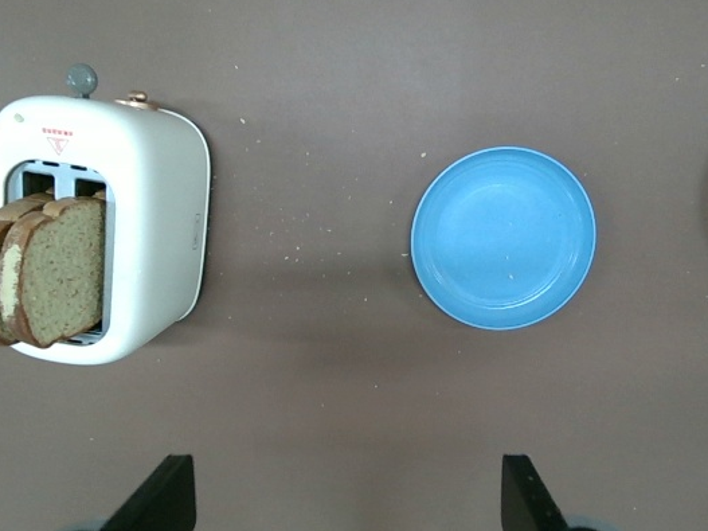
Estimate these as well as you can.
How far off is the spot at pixel <642, 94> from whoever took this picture? Round it.
0.53 m
Point to a blue plate, then give the depth in meters.
<503, 237>, 0.57 m
Quick one: depth of the spot at pixel <531, 171>? Round it.
0.55 m
Is a white toaster in the frame?
yes
